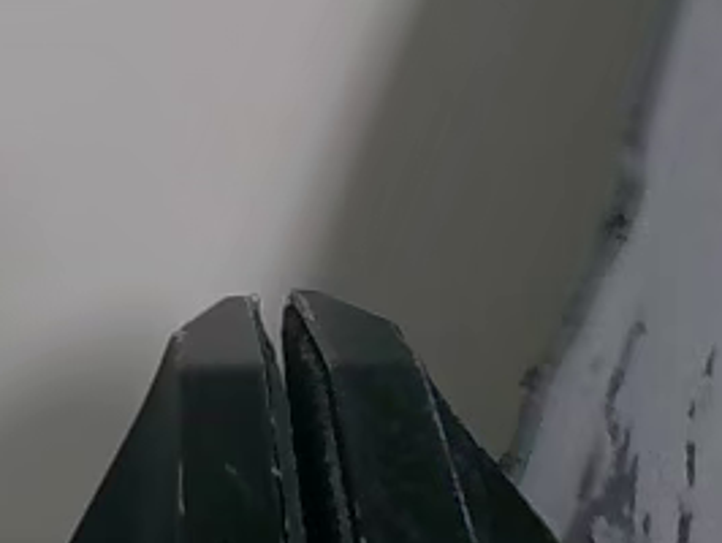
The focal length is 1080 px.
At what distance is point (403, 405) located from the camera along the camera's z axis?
75 mm

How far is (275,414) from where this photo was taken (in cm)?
7.7

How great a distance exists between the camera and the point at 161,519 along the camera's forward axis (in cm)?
6.6

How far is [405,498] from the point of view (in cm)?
6.8

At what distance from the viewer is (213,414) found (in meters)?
0.07

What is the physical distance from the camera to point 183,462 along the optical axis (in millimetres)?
69

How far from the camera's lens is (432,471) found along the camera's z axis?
0.07m

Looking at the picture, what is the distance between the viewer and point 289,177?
13.3 cm

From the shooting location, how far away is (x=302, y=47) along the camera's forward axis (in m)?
0.14
